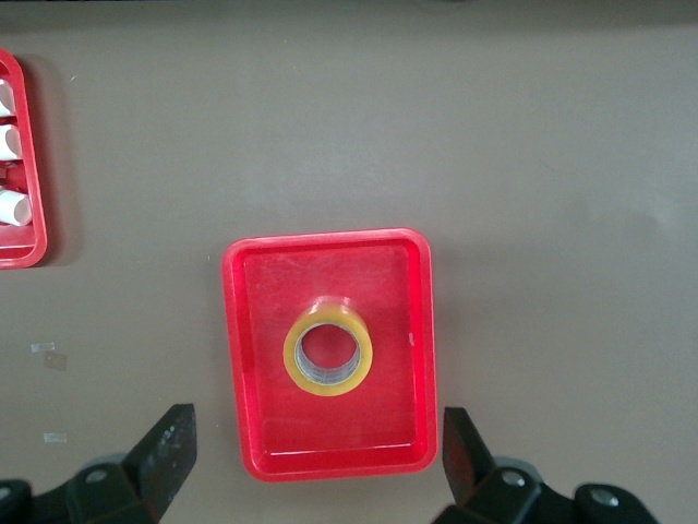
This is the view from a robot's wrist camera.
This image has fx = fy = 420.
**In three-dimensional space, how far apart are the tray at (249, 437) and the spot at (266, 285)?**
about 204 millimetres

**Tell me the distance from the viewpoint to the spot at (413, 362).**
about 580 millimetres

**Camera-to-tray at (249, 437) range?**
about 563 millimetres

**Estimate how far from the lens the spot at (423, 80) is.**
about 535 millimetres

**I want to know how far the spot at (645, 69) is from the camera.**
about 537 millimetres

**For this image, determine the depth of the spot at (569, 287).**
about 572 millimetres

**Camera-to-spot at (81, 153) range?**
about 540 millimetres

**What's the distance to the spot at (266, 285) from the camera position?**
about 565 millimetres

